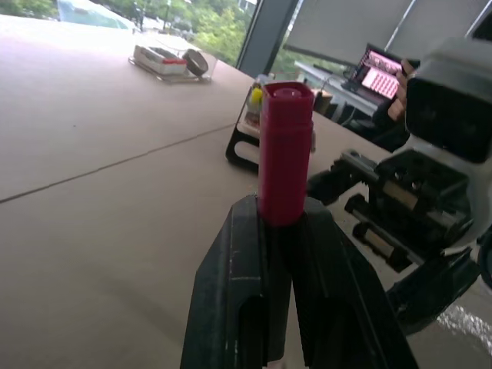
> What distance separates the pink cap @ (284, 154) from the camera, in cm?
7 cm, roughly.
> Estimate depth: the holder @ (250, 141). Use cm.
The holder @ (250, 141) sits about 34 cm away.
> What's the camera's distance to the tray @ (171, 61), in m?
Around 0.49 m.
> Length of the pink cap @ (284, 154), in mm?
Best guess, 36 mm.
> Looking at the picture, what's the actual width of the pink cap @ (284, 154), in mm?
roughly 12 mm
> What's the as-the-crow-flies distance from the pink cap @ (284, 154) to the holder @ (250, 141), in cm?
approx 27 cm
